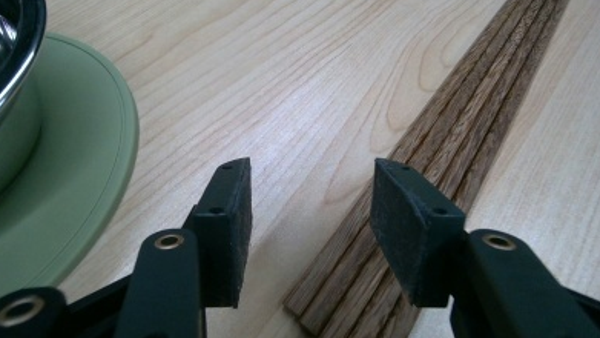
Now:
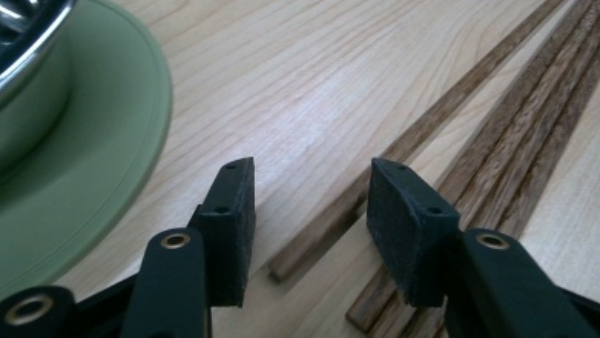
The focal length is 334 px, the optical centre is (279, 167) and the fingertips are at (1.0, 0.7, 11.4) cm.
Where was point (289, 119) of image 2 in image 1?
[246, 143]
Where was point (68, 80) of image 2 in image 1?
[39, 117]
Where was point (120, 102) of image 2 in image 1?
[89, 136]
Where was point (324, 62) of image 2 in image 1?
[279, 86]
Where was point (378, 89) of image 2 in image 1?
[330, 108]
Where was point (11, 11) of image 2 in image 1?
out of view
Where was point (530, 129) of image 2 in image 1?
[465, 138]
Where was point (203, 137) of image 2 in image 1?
[167, 165]
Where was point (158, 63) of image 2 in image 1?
[124, 97]
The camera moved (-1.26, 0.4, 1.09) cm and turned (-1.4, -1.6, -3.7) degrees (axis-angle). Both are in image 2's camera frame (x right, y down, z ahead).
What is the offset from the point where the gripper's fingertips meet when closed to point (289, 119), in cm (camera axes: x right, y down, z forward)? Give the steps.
In image 1: (246, 143)
Lens distortion: small
Without the rotation = (246, 143) rotated by (1.4, 1.6, 3.7) degrees = (257, 133)
Shift in x = 257 - 289 = -32 px
Pixels from centre = 257 - 279 = -22 px
Depth = (focal length × move right - pixels from centre × move ahead) / shift = (334 × (-1.26) - (-22) × 1.09) / (-32) = (-420.84 - (-23.98)) / (-32) = -396.86 / (-32) = 12.4 cm
Right of the camera = (x - centre x) × depth / focal length = (289 - 279) × 12.4 / 334 = 0.4 cm
Down from the camera = (y - centre y) × depth / focal length = (119 - 167) × 12.4 / 334 = -1.8 cm
From the fingertips = (right, down, depth) - fingertips = (0.4, -1.8, 12.4) - (1.0, 0.7, 11.4) = (-0.6, -2.5, 1.0) cm
Between the fingers? no
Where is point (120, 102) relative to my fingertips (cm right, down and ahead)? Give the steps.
In image 1: (89, 136)
Lens distortion: small
Without the rotation = (89, 136) rotated by (1.4, 1.6, 3.7) degrees = (103, 117)
Shift in x = 103 - 120 = -17 px
Pixels from centre = 103 - 279 = -176 px
Depth = (focal length × move right - pixels from centre × move ahead) / shift = (334 × (-1.26) - (-176) × 1.09) / (-17) = (-420.84 - (-191.84)) / (-17) = -229 / (-17) = 13.5 cm
Right of the camera = (x - centre x) × depth / focal length = (120 - 279) × 13.5 / 334 = -6.4 cm
Down from the camera = (y - centre y) × depth / focal length = (102 - 167) × 13.5 / 334 = -2.6 cm
From the fingertips = (right, down, depth) - fingertips = (-6.4, -2.6, 13.5) - (1.0, 0.7, 11.4) = (-7.4, -3.3, 2.1) cm
Between the fingers? no
